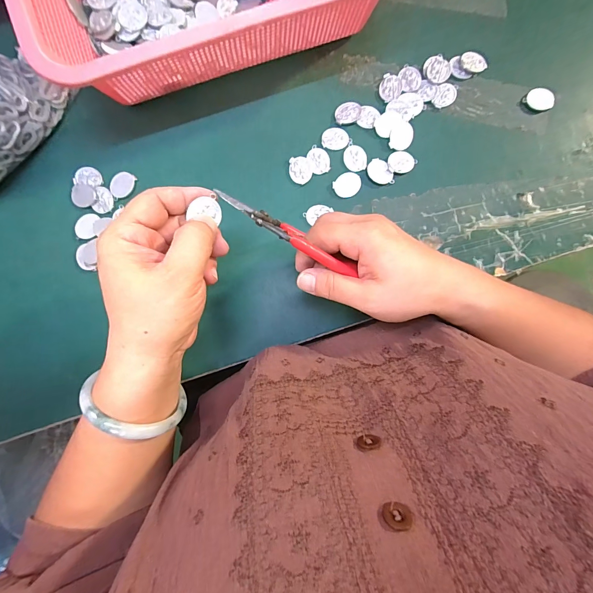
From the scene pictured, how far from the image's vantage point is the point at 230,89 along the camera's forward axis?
0.308 m

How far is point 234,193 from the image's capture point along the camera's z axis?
0.303 metres

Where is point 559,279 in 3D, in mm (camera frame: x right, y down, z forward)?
(852, -56, 1033)

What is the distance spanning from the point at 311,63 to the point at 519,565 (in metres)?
0.385

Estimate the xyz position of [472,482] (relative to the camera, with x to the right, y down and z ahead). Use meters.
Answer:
(0.079, 0.084, 0.144)

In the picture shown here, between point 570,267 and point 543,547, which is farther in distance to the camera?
point 570,267

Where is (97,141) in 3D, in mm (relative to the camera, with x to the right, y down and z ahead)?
(-192, -150, 308)

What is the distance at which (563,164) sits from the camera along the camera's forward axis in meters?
0.299

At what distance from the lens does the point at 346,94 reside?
0.306 metres

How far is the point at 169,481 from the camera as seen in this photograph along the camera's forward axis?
20.3cm

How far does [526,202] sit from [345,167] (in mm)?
172

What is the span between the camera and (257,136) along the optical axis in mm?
305

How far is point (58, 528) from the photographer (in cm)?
20.9

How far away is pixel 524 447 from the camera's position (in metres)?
0.145

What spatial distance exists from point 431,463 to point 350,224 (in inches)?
5.81

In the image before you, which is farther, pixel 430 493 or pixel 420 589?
pixel 430 493

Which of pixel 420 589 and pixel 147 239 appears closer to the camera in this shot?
pixel 420 589

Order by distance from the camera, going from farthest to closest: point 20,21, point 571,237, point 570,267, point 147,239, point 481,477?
point 570,267
point 571,237
point 20,21
point 147,239
point 481,477

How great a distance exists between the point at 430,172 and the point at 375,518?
0.281 metres

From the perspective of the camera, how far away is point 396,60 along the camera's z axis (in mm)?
308

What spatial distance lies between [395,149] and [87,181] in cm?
29.1

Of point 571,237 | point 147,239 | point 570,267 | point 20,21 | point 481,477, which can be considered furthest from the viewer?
point 570,267

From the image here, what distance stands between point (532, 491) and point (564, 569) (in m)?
0.025
